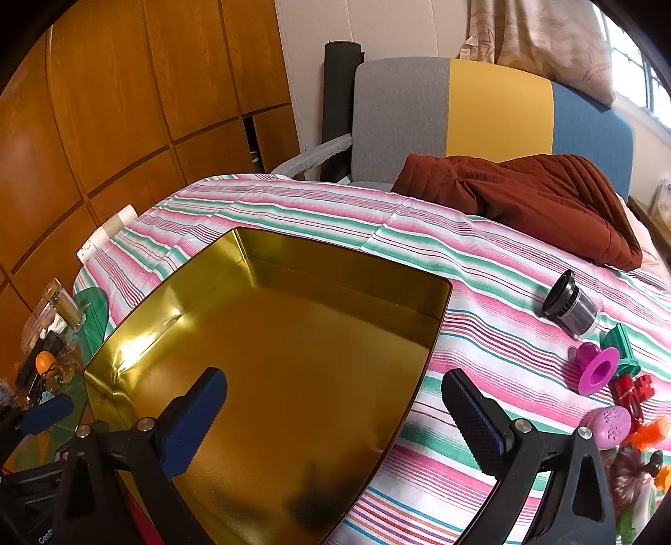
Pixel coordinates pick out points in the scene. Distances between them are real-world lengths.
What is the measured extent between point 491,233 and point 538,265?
0.087 meters

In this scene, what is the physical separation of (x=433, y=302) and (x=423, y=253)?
108 mm

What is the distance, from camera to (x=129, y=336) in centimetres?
22.6

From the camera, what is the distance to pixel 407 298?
0.738 feet

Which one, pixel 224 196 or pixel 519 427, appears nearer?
pixel 519 427

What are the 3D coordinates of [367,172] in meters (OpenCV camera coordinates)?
(0.132, -0.469, 0.925)

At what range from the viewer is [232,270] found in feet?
1.052

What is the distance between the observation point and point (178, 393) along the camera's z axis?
19.8 centimetres

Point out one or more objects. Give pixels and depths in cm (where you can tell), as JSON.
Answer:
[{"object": "magenta cup-shaped toy", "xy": [596, 371]}, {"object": "red brick", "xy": [633, 390]}, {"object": "pink egg", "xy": [610, 426]}, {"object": "dark red quilted jacket", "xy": [545, 193], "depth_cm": 30.5}]

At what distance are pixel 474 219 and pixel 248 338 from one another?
0.362 meters

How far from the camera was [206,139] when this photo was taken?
818mm

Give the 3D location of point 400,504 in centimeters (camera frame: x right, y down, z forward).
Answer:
(4.3, 13.8, 12.1)

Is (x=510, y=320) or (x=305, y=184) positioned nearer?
(x=510, y=320)

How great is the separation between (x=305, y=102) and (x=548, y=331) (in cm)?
145.3

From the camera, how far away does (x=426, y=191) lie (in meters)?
0.396

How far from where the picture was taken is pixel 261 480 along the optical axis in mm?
144

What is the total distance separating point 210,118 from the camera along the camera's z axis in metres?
0.784

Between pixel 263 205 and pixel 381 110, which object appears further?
pixel 381 110
